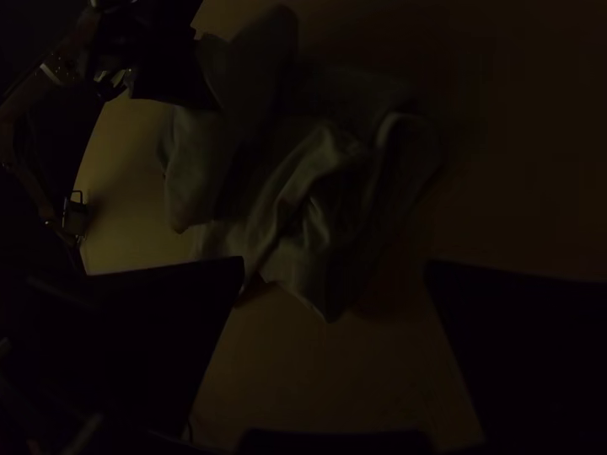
sensor-to-spot at pixel (512, 187) distance: 15.7cm.
measured depth of the rumpled shirt @ (312, 178): 18.5cm.
range to the spot at pixel (362, 33): 23.4cm.
the spot at pixel (508, 232) depth value: 15.6cm.
camera depth of the spot at pixel (249, 47): 21.3cm.
the spot at pixel (208, 131) camera range: 22.5cm.
